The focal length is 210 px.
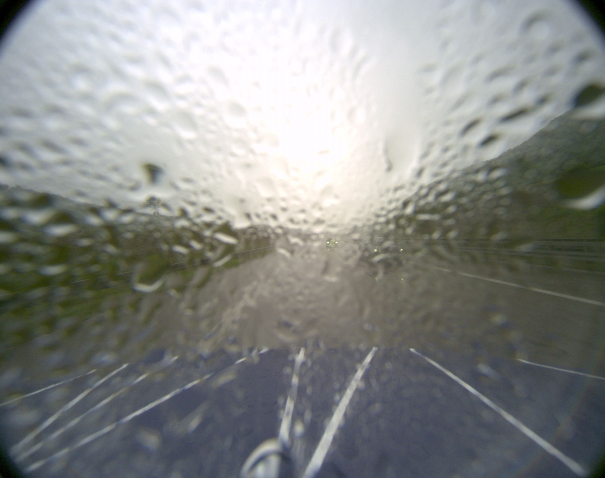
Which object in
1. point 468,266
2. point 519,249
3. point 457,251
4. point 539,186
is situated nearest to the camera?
point 519,249

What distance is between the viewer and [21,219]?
140 ft

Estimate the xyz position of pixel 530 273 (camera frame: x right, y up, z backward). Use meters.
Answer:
(11.15, -1.56, -10.42)

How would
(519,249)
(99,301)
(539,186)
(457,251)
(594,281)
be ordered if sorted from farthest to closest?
(539,186) → (457,251) → (519,249) → (594,281) → (99,301)

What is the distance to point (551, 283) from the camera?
30.8 feet

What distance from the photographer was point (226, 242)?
84.4 ft

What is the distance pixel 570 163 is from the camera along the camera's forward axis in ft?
126

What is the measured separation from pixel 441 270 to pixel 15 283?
52.4ft

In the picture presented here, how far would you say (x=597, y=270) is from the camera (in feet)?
26.2

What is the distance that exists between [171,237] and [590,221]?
158 ft

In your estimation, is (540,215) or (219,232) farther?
(540,215)

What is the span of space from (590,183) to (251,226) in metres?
62.7

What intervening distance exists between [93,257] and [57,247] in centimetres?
123

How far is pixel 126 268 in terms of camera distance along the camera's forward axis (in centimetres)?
1053

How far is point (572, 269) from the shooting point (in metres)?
8.78

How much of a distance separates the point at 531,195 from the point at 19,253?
246 feet

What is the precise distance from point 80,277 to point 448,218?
279 ft

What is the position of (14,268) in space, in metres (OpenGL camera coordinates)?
(-9.66, -0.89, -7.08)

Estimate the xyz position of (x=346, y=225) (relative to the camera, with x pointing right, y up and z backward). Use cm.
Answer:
(60, 22, -297)

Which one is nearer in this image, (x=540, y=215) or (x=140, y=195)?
(x=140, y=195)

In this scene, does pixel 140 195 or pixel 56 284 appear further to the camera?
pixel 140 195

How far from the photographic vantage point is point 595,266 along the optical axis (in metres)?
8.20

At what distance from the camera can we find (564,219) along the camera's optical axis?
30.5 metres
